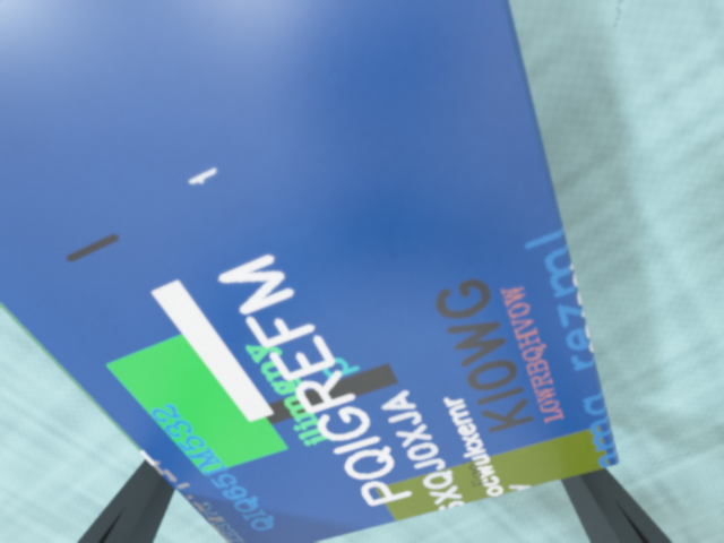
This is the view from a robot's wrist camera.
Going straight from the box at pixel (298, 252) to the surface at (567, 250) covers 3.4 centimeters.
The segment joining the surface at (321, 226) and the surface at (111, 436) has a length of 9.8 centimeters.
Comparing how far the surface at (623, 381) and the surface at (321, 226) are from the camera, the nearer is the surface at (321, 226).
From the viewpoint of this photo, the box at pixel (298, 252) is 5.0 centimeters away.
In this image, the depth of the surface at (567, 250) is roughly 4.9 centimeters.
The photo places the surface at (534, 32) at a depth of 6.4 centimeters.
